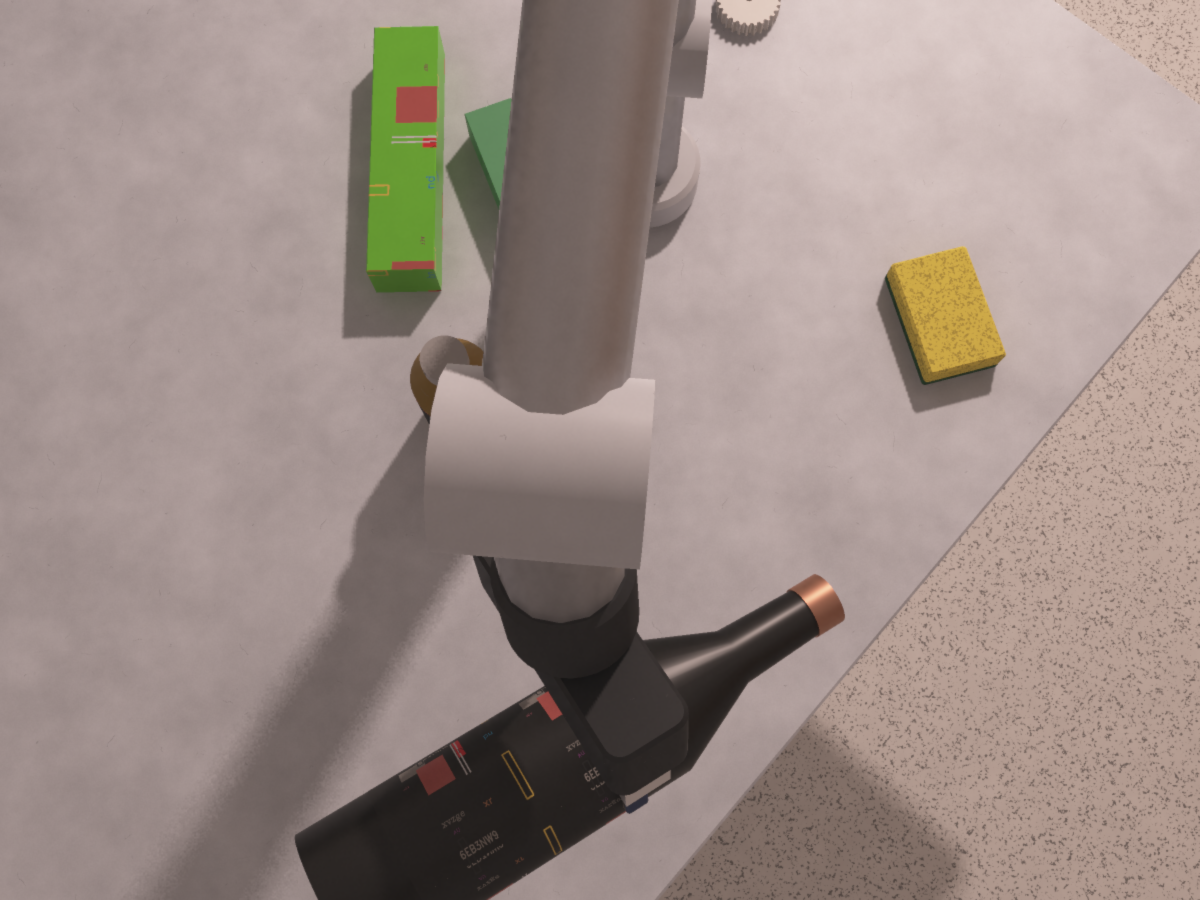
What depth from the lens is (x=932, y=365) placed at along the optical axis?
2.750ft

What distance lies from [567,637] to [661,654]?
0.603ft

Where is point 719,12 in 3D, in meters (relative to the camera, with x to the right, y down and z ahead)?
(0.095, -0.347, 0.933)

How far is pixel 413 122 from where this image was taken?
0.873 meters

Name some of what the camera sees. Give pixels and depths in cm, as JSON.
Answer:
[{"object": "box", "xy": [406, 160], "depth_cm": 86.5}, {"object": "sponge", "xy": [944, 315], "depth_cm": 84.8}]

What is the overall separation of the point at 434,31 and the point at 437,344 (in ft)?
0.968

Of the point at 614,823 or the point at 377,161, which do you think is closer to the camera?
the point at 614,823

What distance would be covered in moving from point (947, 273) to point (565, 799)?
494 mm

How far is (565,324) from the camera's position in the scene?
0.351 m

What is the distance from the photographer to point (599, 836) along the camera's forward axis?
2.562 ft

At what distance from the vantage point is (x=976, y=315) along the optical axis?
2.781ft

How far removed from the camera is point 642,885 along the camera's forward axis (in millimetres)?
773

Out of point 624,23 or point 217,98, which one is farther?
point 217,98

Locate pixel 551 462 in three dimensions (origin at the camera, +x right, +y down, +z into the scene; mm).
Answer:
(-14, 4, 350)

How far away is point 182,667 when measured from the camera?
81.2cm

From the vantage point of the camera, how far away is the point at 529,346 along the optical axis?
353 mm

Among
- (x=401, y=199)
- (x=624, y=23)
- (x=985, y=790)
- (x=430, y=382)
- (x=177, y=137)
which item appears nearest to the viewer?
(x=624, y=23)

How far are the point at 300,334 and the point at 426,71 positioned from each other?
0.719 feet
